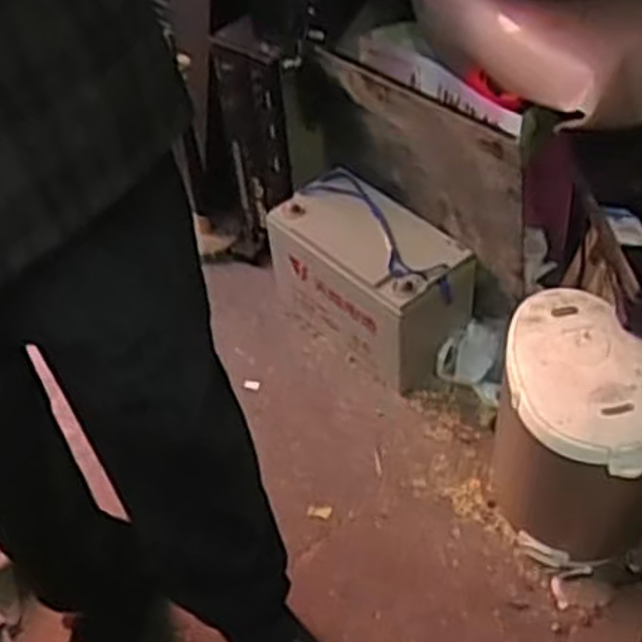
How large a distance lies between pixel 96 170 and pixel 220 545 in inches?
23.92

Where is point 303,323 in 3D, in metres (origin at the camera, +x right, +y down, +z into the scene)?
(-0.032, 0.005, 1.697)

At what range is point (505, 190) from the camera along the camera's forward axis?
1370 mm

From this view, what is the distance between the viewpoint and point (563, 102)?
1.398 metres

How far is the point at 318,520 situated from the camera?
1423 millimetres

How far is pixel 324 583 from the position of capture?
4.402ft

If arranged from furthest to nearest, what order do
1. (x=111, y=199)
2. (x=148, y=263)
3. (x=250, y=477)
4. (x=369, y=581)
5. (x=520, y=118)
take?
(x=520, y=118)
(x=369, y=581)
(x=250, y=477)
(x=148, y=263)
(x=111, y=199)

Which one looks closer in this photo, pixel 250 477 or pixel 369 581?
pixel 250 477

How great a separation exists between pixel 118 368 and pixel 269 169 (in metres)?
0.986

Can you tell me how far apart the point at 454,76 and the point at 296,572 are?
87.6 centimetres

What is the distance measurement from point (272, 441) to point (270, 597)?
39.4 centimetres

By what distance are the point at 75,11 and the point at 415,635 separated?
1004 millimetres

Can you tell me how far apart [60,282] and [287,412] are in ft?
3.156

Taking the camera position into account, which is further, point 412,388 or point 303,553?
point 412,388

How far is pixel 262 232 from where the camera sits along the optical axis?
1.815 metres

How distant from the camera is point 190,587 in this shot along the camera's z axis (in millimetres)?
1123

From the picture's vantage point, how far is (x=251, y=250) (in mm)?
1873

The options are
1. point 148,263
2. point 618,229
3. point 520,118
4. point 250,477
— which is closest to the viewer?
point 148,263

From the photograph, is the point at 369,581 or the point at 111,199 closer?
the point at 111,199

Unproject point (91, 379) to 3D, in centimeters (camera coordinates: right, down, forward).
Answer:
(-19.8, 5.2, 78.8)

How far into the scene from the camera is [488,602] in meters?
1.301

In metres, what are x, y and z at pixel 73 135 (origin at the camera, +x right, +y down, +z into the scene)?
(-0.156, -0.117, 0.588)

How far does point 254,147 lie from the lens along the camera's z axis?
1677 mm
